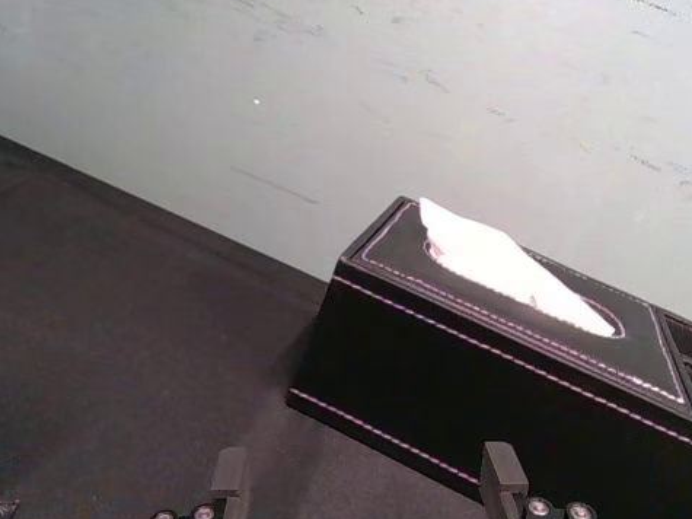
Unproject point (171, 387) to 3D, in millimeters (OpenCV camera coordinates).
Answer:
(-92, 67, 294)

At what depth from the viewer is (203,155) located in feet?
2.412

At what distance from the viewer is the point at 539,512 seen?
150mm

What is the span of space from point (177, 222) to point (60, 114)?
0.455 metres

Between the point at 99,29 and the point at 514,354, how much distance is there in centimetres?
68.8

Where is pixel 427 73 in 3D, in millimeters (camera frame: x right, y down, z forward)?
(85, -195, 617)

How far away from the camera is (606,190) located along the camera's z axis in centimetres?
60.0

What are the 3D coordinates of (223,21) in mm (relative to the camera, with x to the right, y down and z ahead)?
(-141, -274, 668)

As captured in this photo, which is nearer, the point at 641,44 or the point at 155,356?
the point at 155,356

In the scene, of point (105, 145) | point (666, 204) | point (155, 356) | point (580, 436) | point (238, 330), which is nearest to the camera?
point (580, 436)

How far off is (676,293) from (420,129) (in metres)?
0.325

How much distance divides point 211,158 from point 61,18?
0.861 ft

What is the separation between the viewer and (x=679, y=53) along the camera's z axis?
54.1 centimetres

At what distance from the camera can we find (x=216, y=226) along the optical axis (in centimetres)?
76.7

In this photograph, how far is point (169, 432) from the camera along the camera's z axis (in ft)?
0.878

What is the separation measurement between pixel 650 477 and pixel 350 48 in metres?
0.516

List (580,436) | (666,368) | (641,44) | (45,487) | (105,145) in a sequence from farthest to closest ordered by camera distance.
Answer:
(105,145) → (641,44) → (666,368) → (580,436) → (45,487)

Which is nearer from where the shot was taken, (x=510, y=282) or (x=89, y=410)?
(x=89, y=410)

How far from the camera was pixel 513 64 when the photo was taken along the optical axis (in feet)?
1.931

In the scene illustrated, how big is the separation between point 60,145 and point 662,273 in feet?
2.563

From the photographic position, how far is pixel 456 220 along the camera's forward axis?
320 mm

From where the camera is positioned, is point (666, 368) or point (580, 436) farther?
point (666, 368)

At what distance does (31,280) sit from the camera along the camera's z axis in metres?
0.333
